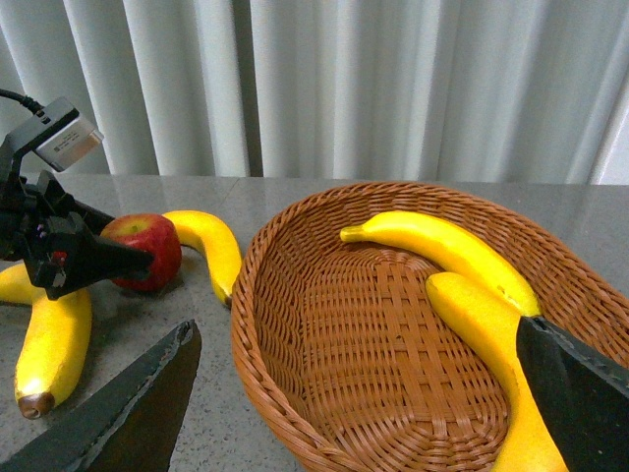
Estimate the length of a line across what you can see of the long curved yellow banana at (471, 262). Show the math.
Actual span ≈ 15.9 cm
Edges: (369, 220), (530, 286)
Apparent span = √((530 − 369)² + (286 − 220)²) = 174 px
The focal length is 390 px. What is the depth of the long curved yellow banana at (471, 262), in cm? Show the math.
Depth = focal length × actual span ÷ apparent span = 390 × 15.9 ÷ 174 = 35.6 cm
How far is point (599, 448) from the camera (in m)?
0.07
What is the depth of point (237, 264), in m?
0.36
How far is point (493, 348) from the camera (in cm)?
26.2
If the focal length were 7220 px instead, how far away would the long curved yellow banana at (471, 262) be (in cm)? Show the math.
Depth = focal length × actual span ÷ apparent span = 7220 × 15.9 ÷ 174 = 659.8 cm
